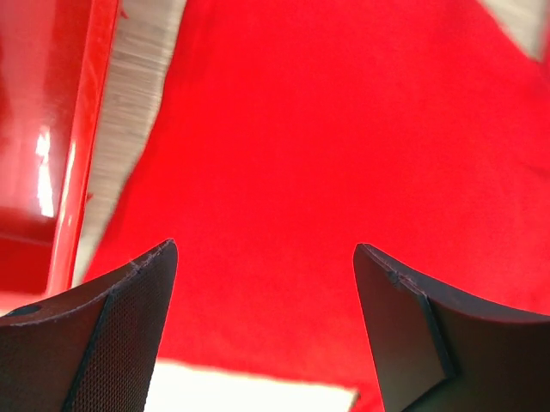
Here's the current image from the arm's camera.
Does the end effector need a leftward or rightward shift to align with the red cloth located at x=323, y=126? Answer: Pretty sure it's right.
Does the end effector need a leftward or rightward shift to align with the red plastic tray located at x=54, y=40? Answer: Pretty sure it's left.
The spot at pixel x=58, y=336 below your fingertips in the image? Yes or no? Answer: Yes.
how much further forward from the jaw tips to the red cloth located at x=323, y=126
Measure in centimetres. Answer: It's 18.5 centimetres.
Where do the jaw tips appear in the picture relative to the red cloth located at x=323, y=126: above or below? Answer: The jaw tips appear below the red cloth located at x=323, y=126 in the picture.
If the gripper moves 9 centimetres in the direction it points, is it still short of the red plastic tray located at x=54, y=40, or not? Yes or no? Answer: yes
